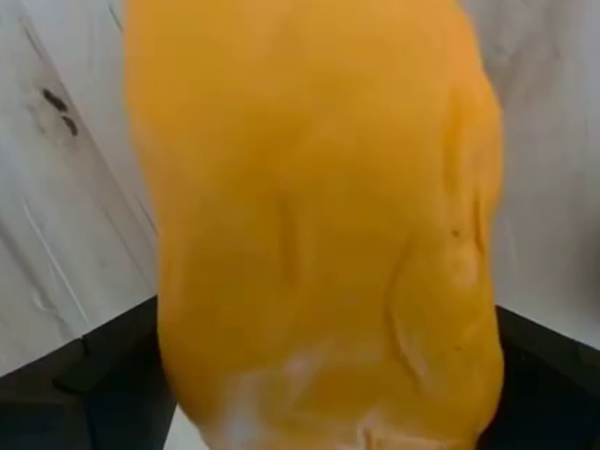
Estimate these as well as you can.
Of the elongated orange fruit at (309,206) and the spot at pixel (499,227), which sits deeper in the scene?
The spot at pixel (499,227)
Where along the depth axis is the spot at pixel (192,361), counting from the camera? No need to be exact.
69 millimeters
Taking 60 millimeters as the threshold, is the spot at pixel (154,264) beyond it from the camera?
Yes
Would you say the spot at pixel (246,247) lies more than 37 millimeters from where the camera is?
Yes
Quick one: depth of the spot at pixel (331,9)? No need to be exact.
58 millimeters
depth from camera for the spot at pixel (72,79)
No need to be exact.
74 millimeters
